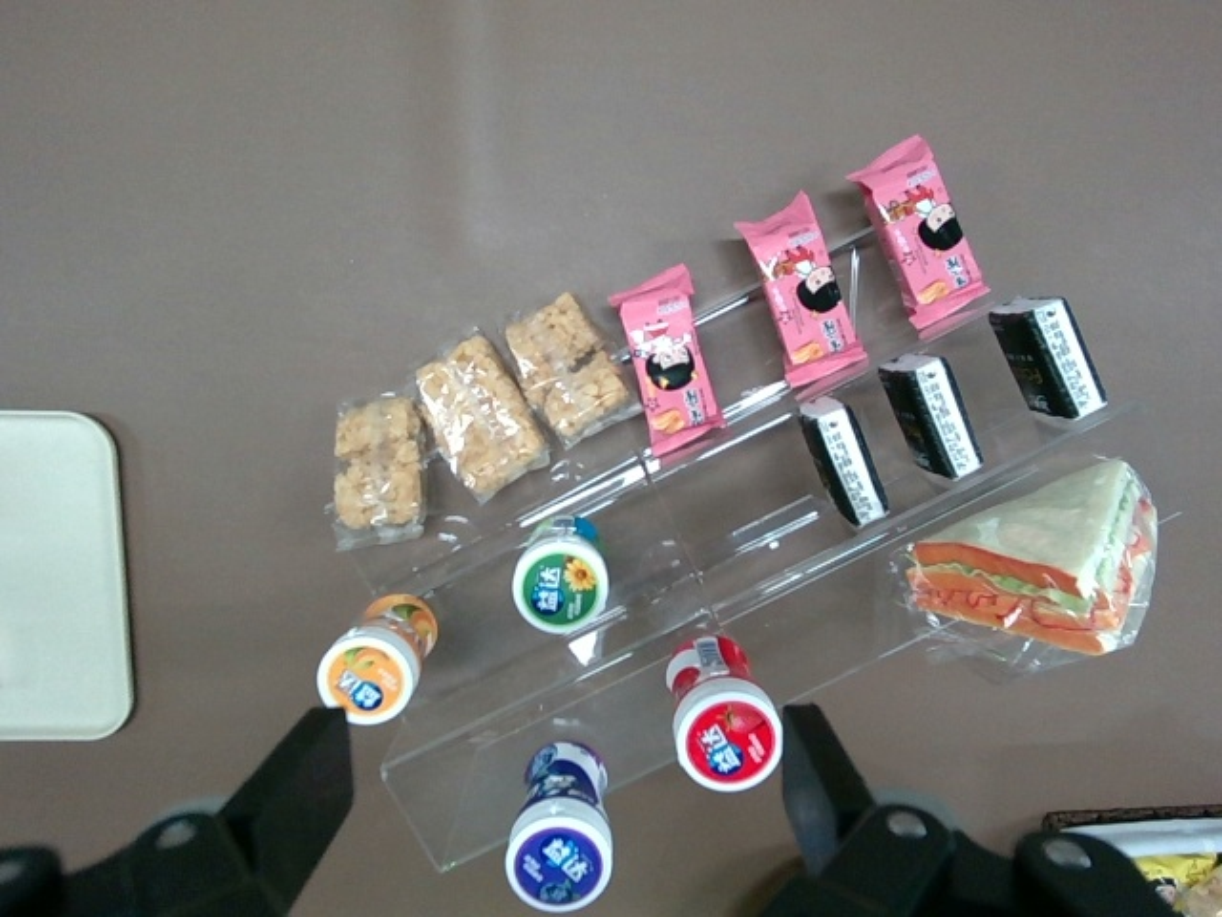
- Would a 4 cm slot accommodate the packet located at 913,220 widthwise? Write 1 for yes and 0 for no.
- 0
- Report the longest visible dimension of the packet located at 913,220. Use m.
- 0.120 m
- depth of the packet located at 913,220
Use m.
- 0.500 m
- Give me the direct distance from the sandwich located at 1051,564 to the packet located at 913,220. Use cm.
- 25.8 cm
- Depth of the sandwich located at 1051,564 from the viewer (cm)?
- 35.6 cm
